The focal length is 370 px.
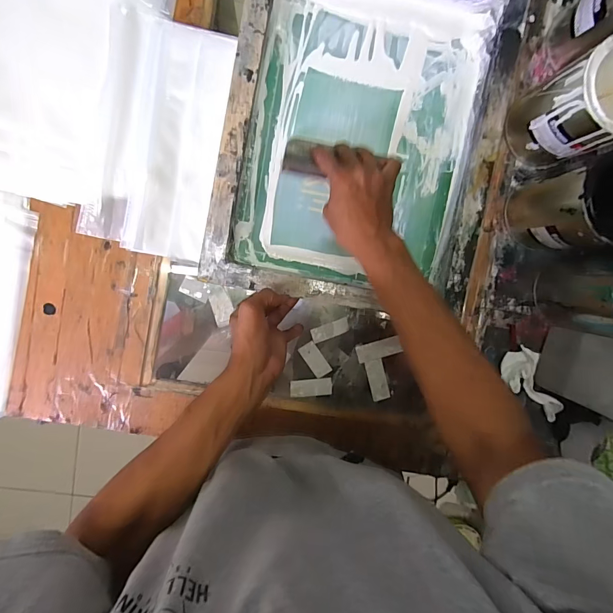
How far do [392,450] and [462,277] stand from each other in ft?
0.925

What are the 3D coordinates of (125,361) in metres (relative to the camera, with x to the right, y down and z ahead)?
(-0.260, 0.079, 0.528)

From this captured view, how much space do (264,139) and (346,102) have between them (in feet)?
0.417

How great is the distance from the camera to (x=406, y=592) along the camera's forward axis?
0.231 meters

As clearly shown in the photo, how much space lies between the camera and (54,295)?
0.506 m

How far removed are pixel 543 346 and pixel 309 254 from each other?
1.272 feet

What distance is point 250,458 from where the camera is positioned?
1.304ft

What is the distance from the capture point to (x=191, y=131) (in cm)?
49.7

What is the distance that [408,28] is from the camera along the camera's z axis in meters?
0.500

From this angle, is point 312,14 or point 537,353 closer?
point 312,14

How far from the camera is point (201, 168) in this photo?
50.8 centimetres

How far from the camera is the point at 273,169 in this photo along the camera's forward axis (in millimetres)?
508

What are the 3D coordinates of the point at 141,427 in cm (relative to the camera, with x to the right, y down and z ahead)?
(-24.3, 17.6, 54.3)

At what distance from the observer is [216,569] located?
0.254 m

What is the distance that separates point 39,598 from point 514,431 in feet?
1.261

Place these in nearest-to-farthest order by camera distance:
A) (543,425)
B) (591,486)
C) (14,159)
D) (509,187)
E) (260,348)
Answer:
(591,486)
(260,348)
(14,159)
(509,187)
(543,425)

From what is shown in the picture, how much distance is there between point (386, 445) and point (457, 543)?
0.296 meters

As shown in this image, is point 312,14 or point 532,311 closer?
point 312,14

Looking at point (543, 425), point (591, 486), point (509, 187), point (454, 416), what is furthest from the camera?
point (543, 425)

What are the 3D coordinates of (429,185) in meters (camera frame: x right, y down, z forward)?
(0.177, -0.176, 0.529)

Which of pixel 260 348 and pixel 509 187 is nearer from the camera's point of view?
pixel 260 348

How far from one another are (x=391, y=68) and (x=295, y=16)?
0.492 ft

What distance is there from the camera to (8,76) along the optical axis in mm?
456
